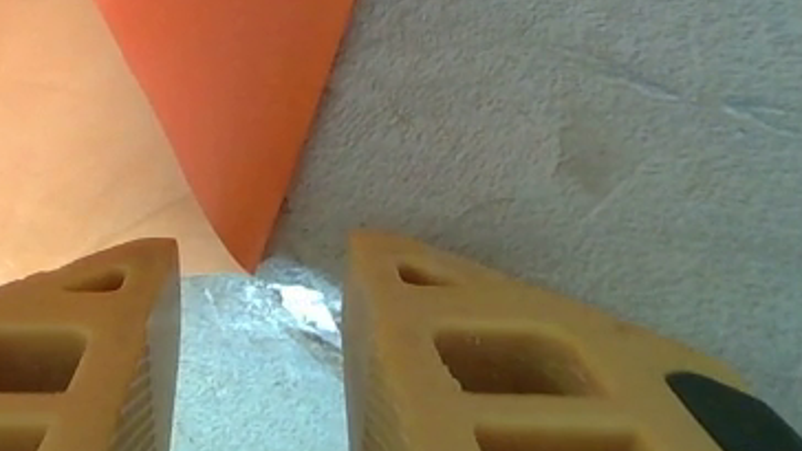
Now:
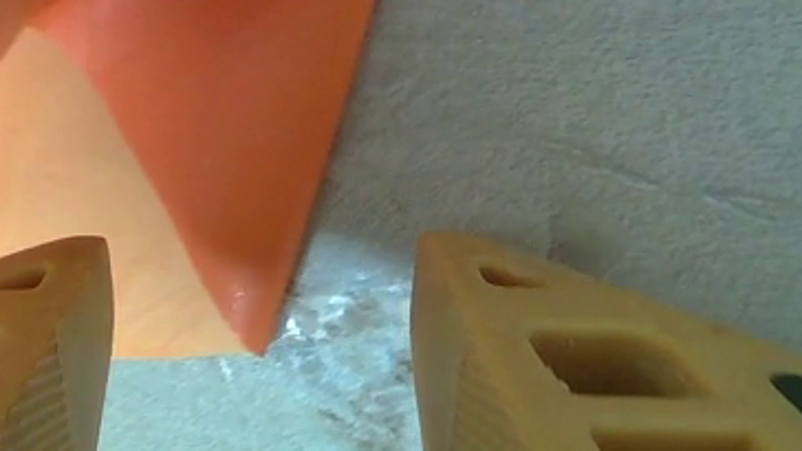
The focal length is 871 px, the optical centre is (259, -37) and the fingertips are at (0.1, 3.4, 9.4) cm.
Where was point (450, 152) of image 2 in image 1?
[458, 61]
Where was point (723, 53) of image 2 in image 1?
out of view
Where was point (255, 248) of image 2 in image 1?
[249, 165]
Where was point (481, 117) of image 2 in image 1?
[493, 23]
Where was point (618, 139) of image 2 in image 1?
[637, 46]
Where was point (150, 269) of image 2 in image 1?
[138, 183]
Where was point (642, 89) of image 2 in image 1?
out of view
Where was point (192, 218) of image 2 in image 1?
[186, 134]
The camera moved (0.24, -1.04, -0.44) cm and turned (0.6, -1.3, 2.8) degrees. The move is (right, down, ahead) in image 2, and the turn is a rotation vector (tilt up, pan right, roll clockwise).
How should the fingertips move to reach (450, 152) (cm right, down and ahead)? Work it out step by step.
Same point in image 1: (458, 61)
Lens distortion: small
With the camera's turn undone = (458, 61) rotated by (-0.6, 1.3, -2.8) degrees = (484, 60)
Disparity in y = 60 − 152 = -92 px
Pixels from centre = 60 − (-37) = 97 px
Depth = (focal length × move down − pixels from centre × move ahead) ÷ disparity = (871 × (-1.04) − 97 × (-0.44)) ÷ (-92) = (-905.84 − (-42.68)) ÷ (-92) = -863.16 ÷ (-92) = 9.4 cm
Right of the camera = (x − centre x) × depth ÷ focal length = (450 − 259) × 9.4 ÷ 871 = 2.1 cm
Down from the camera = (y − centre y) × depth ÷ focal length = (152 − (-37)) × 9.4 ÷ 871 = 2.0 cm
From the fingertips = (right, down, depth) − fingertips = (2.1, 2.0, 9.4) − (0.1, 3.4, 9.4) = (2.0, -1.4, 0.0) cm
Between the fingers? maybe
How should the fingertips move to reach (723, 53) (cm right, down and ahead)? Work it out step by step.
Same point in image 1: out of view, so can't triangulate
Depth ≈ 8.0 cm
Right of the camera = (x − centre x) × depth ÷ focal length = (723 − 259) × 8.0 ÷ 871 = 4.3 cm
Down from the camera = (y − centre y) × depth ÷ focal length = (53 − (-37)) × 8.0 ÷ 871 = 0.8 cm
From the fingertips = (right, down, depth) − fingertips = (4.3, 0.8, 8.0) − (0.1, 3.4, 9.4) = (4.2, -2.6, -1.4) cm
Between the fingers? no
